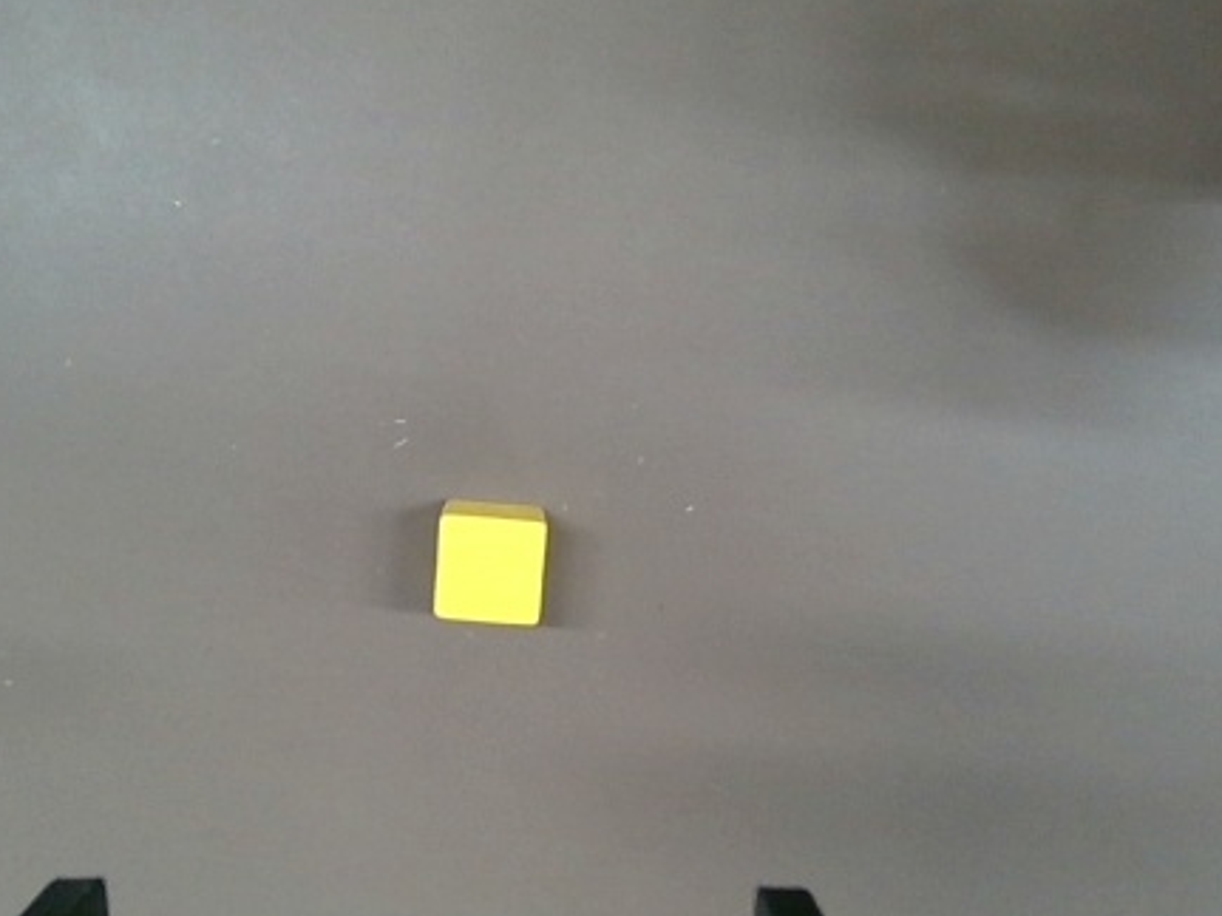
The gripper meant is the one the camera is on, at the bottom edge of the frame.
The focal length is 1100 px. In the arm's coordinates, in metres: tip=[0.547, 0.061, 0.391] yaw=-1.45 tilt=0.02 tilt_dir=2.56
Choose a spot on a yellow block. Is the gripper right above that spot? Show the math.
Yellow block: pixel (491, 545)
Where the gripper would land: (493, 545)
Gap right in the picture ≈ -0.001 m
Gap up in the picture ≈ 0.000 m
Picture right, in the arm's axes = (cos(yaw), sin(yaw)) = (cos(-1.45), sin(-1.45)) = (0.121, -0.993)
Picture up, in the arm's axes = (-sin(yaw), cos(yaw)) = (0.993, 0.121)
Move = gap right × picture right + gap up × picture up = -0.001 × (0.121, -0.993) + 0.000 × (0.993, 0.121) = (0.000, 0.001) m
New position = tip + move = (0.547, 0.061) + (0.000, 0.001) = (0.547, 0.062) m
Length of the move = √(0.000² + 0.001²) = 0.001 m
Lined up (within 0.02 m)? 0.001 < 0.02, so yes
